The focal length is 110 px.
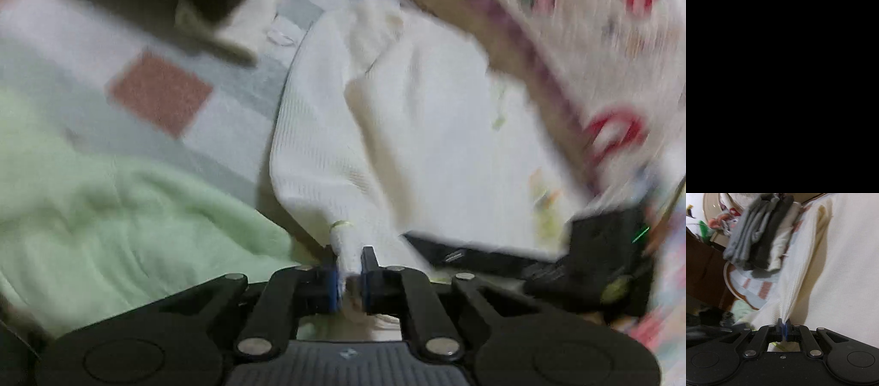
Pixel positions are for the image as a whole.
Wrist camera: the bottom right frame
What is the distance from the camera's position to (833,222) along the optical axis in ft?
0.593

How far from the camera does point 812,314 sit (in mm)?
148

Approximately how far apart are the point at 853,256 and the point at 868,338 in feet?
0.349

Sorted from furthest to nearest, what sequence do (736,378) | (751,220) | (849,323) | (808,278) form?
1. (751,220)
2. (808,278)
3. (849,323)
4. (736,378)

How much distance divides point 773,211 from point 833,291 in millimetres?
357

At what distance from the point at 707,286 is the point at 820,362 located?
2.397 ft

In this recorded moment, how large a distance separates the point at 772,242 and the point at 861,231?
26.3 centimetres

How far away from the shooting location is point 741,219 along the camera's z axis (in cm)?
33.2

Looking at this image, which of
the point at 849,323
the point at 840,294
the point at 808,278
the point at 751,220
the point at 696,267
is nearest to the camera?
the point at 849,323

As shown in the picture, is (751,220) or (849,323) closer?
(849,323)

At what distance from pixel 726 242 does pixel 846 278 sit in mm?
940

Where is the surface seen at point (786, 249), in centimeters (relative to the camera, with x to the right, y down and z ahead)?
(1.1, -12.1, 32.5)

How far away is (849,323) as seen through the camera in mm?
100

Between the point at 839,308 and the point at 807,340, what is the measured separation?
0.071 metres

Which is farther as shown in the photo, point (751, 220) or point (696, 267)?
point (696, 267)

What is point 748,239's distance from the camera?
0.299m

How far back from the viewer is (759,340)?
0.068 m

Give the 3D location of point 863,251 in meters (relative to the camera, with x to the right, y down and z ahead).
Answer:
(0.108, -0.053, 0.113)

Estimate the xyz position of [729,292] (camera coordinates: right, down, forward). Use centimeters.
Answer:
(-34.3, 1.5, 66.8)

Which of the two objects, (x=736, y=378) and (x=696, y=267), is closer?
(x=736, y=378)

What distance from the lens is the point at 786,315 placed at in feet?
0.423

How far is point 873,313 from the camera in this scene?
81mm

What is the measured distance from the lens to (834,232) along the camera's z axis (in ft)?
0.562
